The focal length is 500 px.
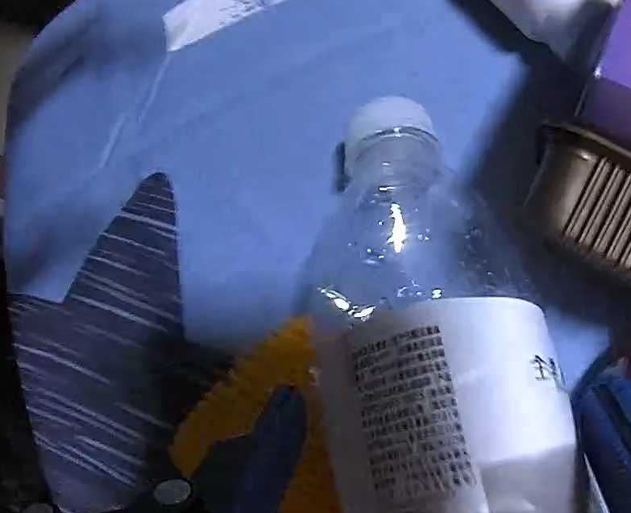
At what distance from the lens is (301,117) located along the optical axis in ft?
0.626

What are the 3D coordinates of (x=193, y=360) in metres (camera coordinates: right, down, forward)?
(-0.046, 0.037, 0.176)

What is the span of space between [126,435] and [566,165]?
17.7 cm

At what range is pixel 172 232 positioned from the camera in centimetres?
19.3

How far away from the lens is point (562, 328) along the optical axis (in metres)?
0.142

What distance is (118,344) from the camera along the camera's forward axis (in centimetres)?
18.7

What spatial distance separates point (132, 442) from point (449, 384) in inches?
5.48

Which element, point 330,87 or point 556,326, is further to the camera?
point 330,87

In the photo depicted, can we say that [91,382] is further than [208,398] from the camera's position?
Yes

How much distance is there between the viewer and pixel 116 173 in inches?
8.34

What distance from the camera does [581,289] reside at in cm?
14.3

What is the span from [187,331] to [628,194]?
0.151m

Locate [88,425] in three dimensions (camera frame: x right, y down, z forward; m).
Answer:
(-0.098, 0.067, 0.183)

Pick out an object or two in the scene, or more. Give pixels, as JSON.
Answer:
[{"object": "clear plastic bottle", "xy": [446, 388]}]

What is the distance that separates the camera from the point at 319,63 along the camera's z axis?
0.196 meters

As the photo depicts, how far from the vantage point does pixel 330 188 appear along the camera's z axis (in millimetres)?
178

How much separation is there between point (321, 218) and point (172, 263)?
6.2 cm
